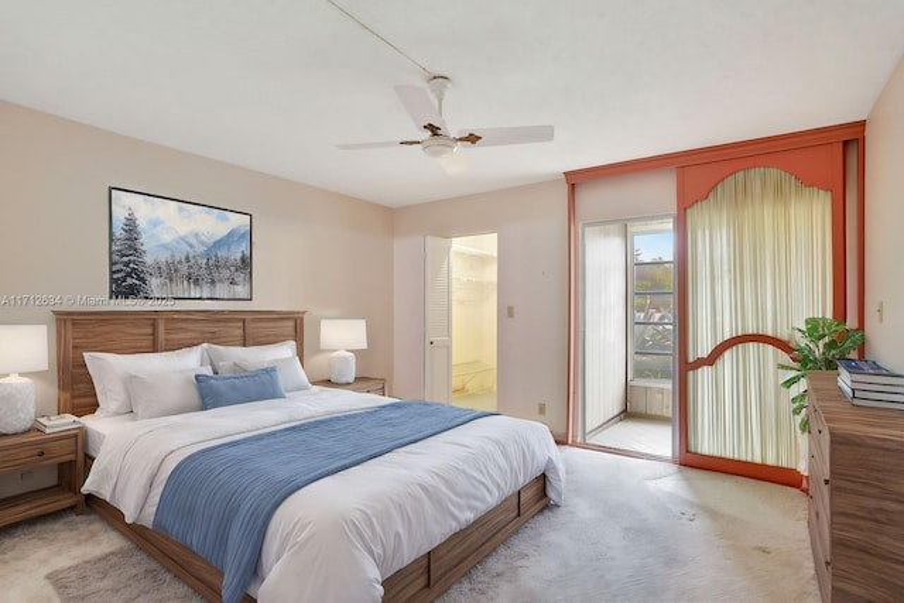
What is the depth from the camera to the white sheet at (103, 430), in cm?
285.5
